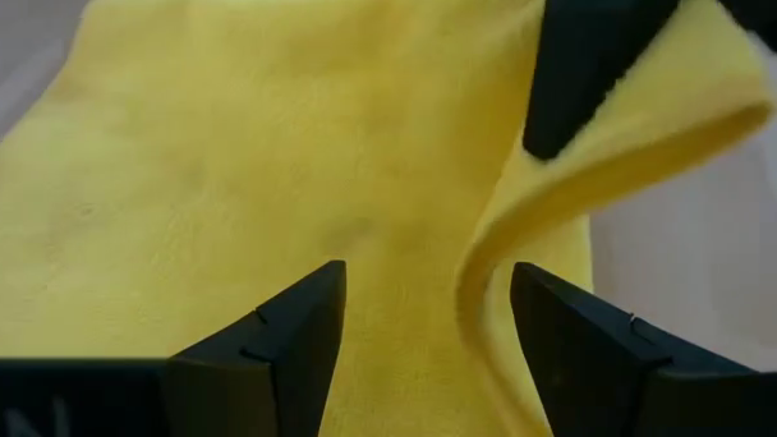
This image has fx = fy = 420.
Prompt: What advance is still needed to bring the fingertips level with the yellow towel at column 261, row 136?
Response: Moving straight along its axis, the tool tip reaches the level of the yellow towel after 8.7cm.

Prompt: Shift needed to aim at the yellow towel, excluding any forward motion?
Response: The lateral and vertical move bringing the gripper in line with the yellow towel is 7.0cm left and 2.4cm up.

